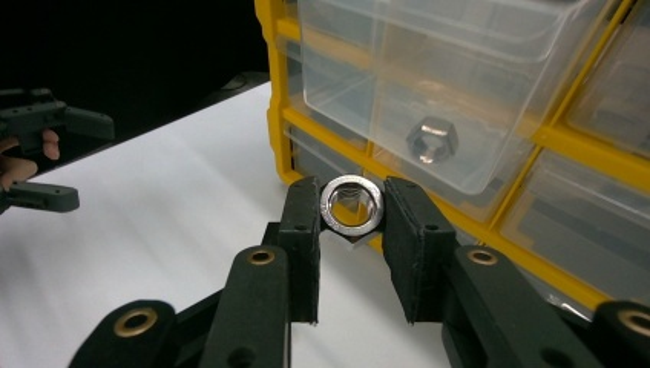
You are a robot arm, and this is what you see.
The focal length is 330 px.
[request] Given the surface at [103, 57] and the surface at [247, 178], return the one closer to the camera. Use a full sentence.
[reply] Looking at the surface at [103, 57] and the surface at [247, 178], the camera sits closer to the surface at [247, 178].
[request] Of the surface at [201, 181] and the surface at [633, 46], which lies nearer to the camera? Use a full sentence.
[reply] From the camera's viewpoint, the closer of the surface at [201, 181] and the surface at [633, 46] is the surface at [633, 46].
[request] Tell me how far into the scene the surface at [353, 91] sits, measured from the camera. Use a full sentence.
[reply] In this image, the depth of the surface at [353, 91] is roughly 16.6 cm.
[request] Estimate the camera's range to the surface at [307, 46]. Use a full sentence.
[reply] From where the picture was taken, the surface at [307, 46] is about 17.2 cm away.
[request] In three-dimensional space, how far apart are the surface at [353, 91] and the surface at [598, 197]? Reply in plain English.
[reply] Straight-line distance, the surface at [353, 91] to the surface at [598, 197]: 15.2 cm.
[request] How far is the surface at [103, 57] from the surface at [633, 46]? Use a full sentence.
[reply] The surface at [103, 57] and the surface at [633, 46] sit about 142.0 cm from each other.
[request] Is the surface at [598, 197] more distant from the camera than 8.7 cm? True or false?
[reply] True
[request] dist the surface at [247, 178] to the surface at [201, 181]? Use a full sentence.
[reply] Between the surface at [247, 178] and the surface at [201, 181], the distance is 6.2 cm.
